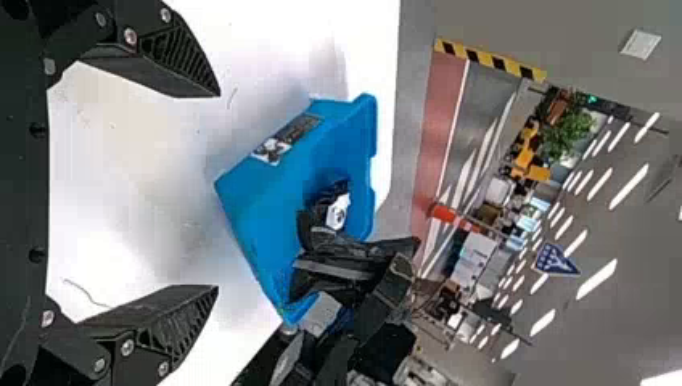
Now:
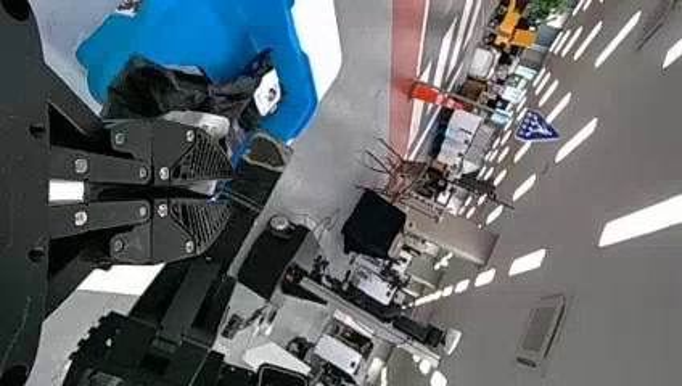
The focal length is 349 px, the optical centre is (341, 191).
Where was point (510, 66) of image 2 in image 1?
[525, 197]
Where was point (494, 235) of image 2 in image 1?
[510, 373]
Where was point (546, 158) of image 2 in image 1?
[565, 294]
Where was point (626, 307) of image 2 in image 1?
out of view
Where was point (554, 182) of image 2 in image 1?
[576, 321]
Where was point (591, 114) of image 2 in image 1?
[609, 255]
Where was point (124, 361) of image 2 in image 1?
out of view
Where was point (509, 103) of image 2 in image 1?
[523, 231]
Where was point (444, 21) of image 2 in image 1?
[464, 153]
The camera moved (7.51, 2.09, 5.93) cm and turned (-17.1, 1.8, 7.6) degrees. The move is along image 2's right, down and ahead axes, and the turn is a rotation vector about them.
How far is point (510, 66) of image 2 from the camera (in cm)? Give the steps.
In image 1: (525, 197)
Lens distortion: small
Without the rotation = (525, 197) rotated by (17.1, -1.8, -7.6) degrees = (512, 66)
Parallax in x = 512 − 510 = 2 px, too small to triangulate
Depth by eye ≈ 911.0 cm
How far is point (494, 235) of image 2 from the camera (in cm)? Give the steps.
In image 1: (510, 373)
Lens distortion: small
Without the rotation = (510, 373) rotated by (17.1, -1.8, -7.6) degrees = (496, 234)
Parallax in x = 496 − 494 = 2 px, too small to triangulate
Depth by eye ≈ 748.1 cm
